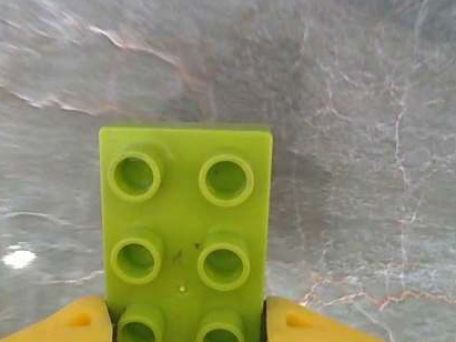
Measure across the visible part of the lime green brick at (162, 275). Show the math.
Physical size ~ 2.9 cm
Edges: (106, 274), (263, 277)
Apparent size = sqrt((263 - 106)**2 + (277 - 274)**2) = 157 px
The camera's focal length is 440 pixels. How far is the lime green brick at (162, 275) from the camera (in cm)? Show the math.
Distance = focal length * physical size / apparent size = 440 * 2.9 / 157 = 8.1 cm
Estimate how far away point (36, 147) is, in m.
0.119
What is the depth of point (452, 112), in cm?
10.6
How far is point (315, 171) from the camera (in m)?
0.112
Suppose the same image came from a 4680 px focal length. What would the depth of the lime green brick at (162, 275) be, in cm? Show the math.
Distance = focal length * physical size / apparent size = 4680 * 2.9 / 157 = 86.4 cm
